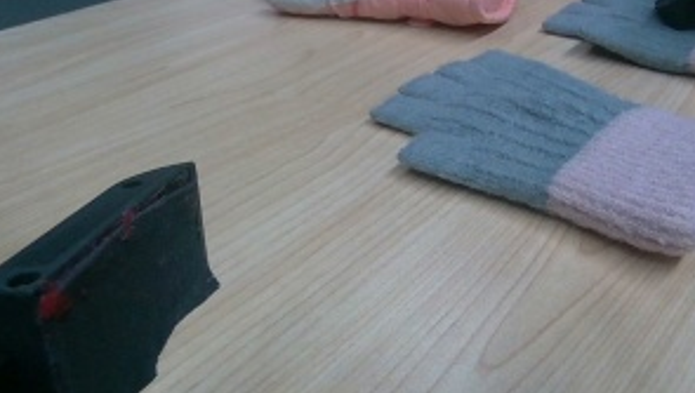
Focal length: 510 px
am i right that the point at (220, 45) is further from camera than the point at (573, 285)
yes
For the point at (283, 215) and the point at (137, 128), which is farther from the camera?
Probably the point at (137, 128).
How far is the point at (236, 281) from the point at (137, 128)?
Straight line: 0.136 metres.
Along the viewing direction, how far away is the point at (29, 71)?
It's 0.359 metres away.
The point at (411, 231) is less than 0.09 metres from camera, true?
no
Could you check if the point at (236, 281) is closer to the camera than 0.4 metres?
yes
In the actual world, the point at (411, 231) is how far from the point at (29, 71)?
Roughly 0.305 metres.
